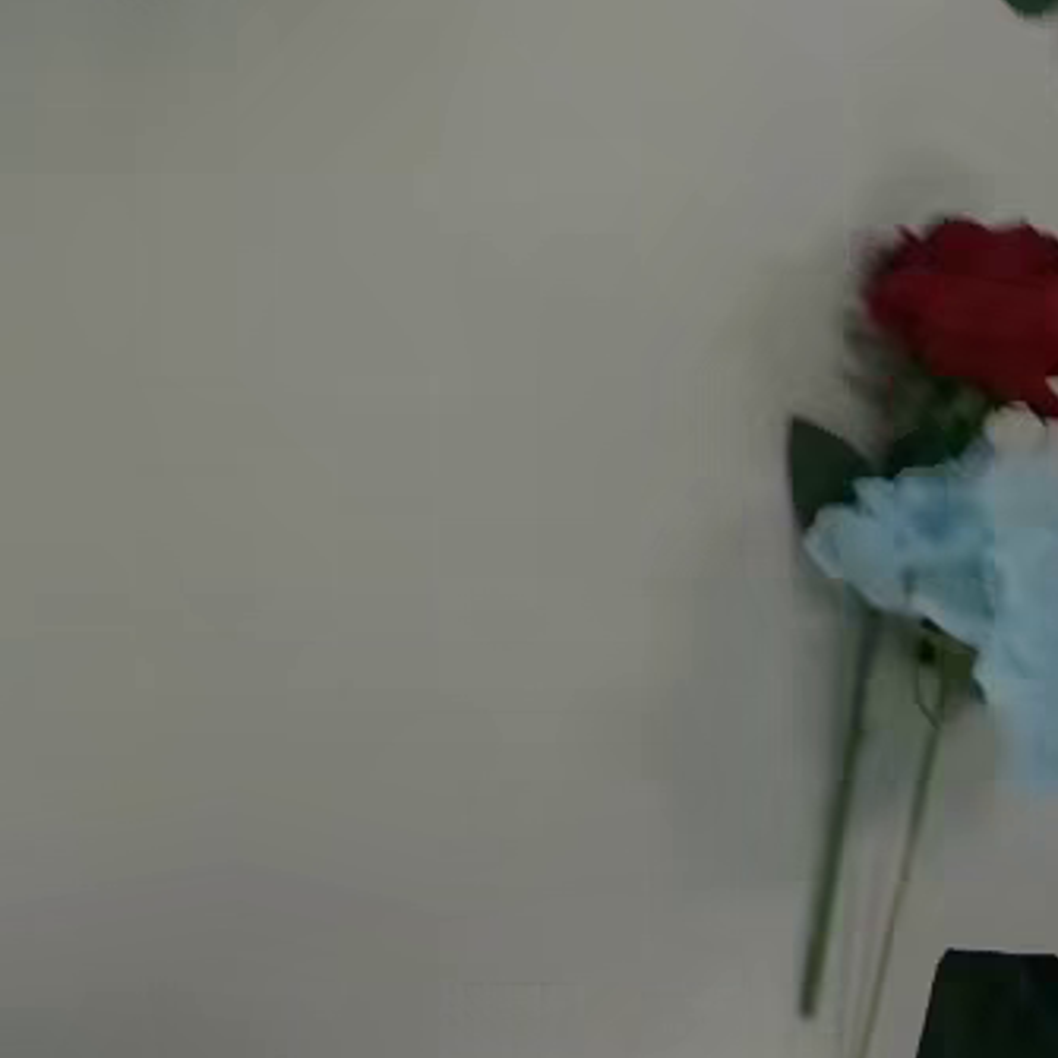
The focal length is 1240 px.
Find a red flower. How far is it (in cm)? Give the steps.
Position in the image: (1005, 317)
Edge pixels: (960, 380), (1012, 224)
Size in the image = √((1012 − 960)² + (380 − 224)²) = 164 px
Physical size ≈ 6.0 cm
Depth = focal length × physical size ÷ size in the image = 1240 × 6.0 ÷ 164 = 45.4 cm
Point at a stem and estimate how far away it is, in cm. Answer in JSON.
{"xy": [838, 822], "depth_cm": 48.3}
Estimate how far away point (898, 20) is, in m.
0.494
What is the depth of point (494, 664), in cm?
38.7
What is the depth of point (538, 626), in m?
0.397
